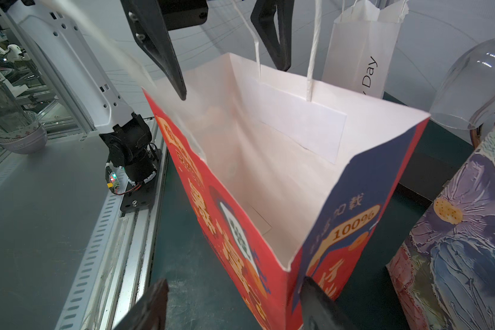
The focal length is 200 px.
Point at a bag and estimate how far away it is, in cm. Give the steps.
Location: (366, 27)
Edge pixels: (332, 31), (393, 49)
Size in the image = sqrt((393 - 332)^2 + (49 - 31)^2) = 64 px
True size ≈ 9.0 cm
Depth = focal length * true size / size in the image = 200 * 9.0 / 64 = 28.1 cm
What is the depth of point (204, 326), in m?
0.284
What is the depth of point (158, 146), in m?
0.591
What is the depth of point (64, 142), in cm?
67.9
